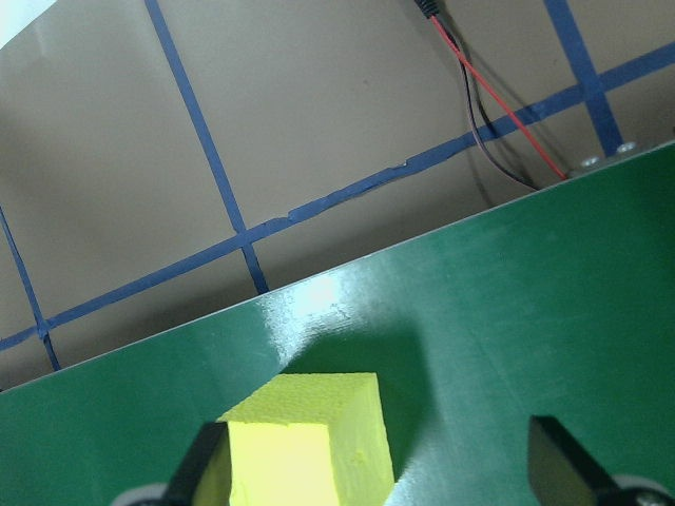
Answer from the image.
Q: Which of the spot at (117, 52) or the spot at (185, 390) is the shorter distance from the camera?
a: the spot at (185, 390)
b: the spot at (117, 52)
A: a: the spot at (185, 390)
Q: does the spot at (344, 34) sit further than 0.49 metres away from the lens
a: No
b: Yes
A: a: No
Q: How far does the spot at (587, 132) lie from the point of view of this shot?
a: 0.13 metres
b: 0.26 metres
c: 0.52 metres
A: b: 0.26 metres
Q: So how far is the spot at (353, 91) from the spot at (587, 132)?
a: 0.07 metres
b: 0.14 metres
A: b: 0.14 metres
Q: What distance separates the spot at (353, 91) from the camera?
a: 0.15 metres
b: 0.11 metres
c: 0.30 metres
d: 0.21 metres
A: c: 0.30 metres
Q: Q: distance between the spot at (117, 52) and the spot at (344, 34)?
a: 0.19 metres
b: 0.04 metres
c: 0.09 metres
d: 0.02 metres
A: a: 0.19 metres
